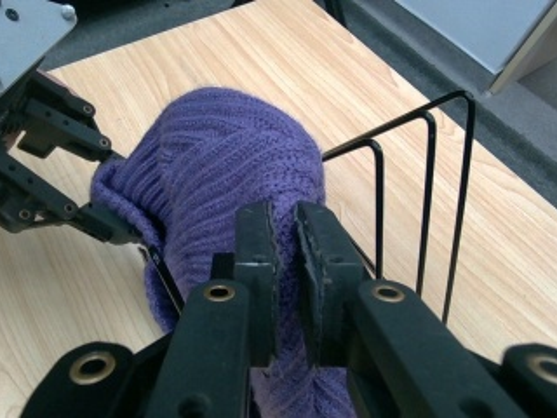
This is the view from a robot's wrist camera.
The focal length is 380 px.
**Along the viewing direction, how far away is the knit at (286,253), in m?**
0.100m

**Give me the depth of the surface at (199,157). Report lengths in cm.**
14.9cm

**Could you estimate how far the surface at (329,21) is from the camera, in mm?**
486mm

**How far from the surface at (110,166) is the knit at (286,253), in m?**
0.156m

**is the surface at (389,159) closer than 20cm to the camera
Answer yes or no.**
no

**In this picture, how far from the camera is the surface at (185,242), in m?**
0.146m

